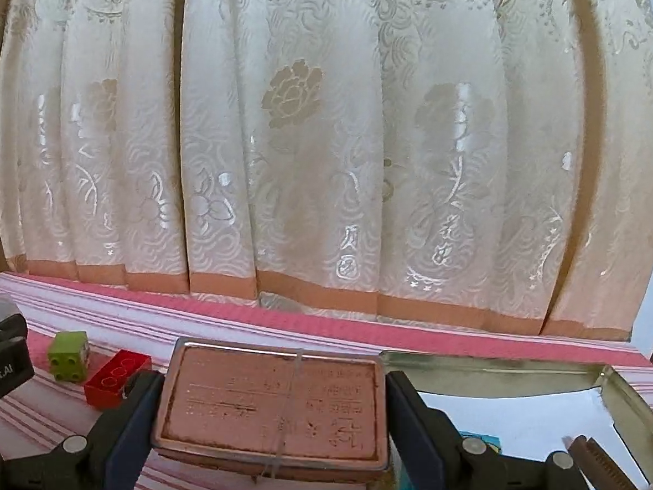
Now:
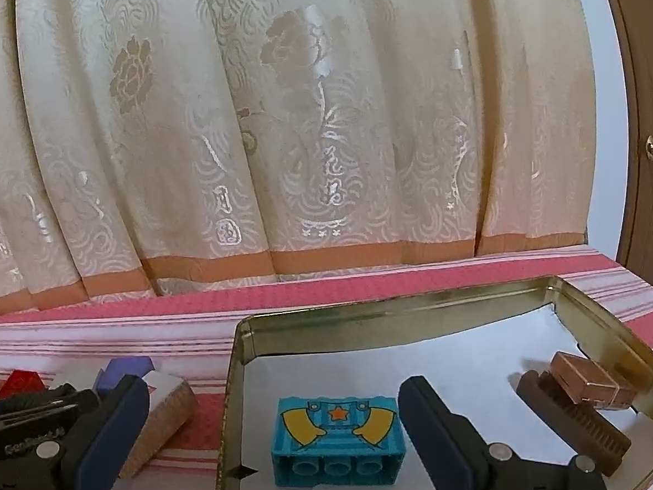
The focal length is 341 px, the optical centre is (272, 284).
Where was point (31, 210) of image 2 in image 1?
[157, 192]
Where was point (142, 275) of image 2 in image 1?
[253, 285]
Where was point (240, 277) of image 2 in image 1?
[346, 309]
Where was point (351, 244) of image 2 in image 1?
[447, 303]
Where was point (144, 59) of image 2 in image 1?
[311, 85]
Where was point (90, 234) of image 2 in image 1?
[216, 233]
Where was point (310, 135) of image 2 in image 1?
[440, 199]
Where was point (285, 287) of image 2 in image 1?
[386, 328]
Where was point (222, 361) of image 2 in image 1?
hidden
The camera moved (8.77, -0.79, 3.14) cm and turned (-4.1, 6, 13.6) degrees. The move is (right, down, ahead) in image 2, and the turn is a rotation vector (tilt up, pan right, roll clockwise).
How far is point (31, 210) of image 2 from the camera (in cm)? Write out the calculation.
In image 1: (157, 192)
Lens distortion: too large to triangulate
Depth by eye ≈ 33.3 cm
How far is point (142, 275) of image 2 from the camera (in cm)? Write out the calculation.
In image 1: (253, 285)
Lens distortion: too large to triangulate
Depth by eye ≈ 39.6 cm
